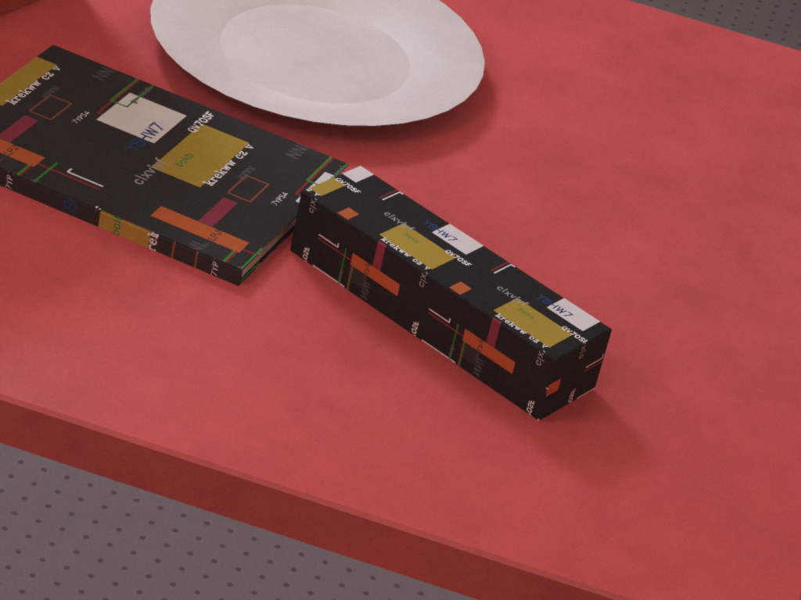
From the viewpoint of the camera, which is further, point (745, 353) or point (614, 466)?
point (745, 353)

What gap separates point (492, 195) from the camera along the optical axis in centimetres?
140.9

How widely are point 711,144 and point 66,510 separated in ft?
3.463

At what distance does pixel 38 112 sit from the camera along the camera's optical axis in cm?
137.2

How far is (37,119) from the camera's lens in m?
1.365

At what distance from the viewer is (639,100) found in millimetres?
1534

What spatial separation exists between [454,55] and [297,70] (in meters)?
0.102

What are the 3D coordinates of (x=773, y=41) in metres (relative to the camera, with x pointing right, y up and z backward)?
(0.530, 0.368, -3.465)

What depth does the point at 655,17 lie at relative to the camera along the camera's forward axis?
163.0 centimetres

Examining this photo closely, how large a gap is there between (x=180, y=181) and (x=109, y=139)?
0.173 feet

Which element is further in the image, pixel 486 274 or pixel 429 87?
pixel 429 87

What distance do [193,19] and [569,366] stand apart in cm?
39.1

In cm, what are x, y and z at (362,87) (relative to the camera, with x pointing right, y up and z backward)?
(-2.3, 12.9, -147.4)

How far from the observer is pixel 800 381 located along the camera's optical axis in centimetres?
131.3

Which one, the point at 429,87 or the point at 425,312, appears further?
the point at 429,87

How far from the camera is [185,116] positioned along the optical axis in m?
1.398

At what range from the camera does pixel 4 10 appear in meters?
1.470
